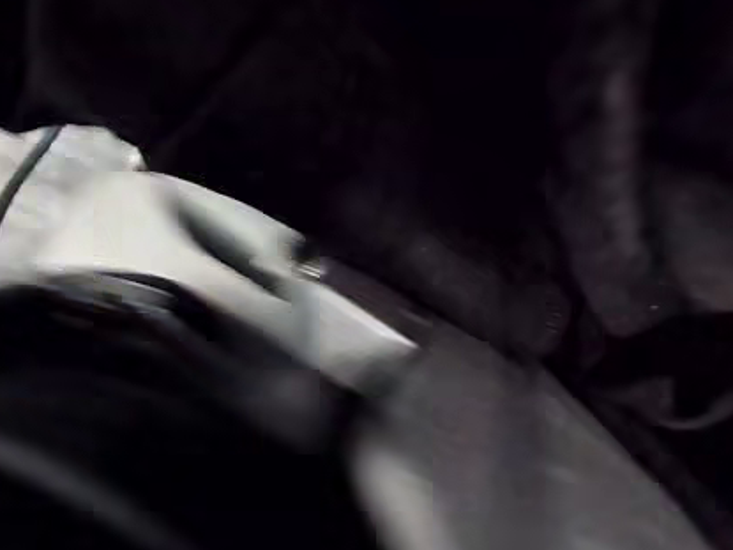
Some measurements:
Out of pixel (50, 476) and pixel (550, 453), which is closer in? pixel (50, 476)
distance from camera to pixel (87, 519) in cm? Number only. 6.8
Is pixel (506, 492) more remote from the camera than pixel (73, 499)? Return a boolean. True
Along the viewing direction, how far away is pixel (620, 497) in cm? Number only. 10.9
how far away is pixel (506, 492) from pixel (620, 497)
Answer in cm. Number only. 3.3
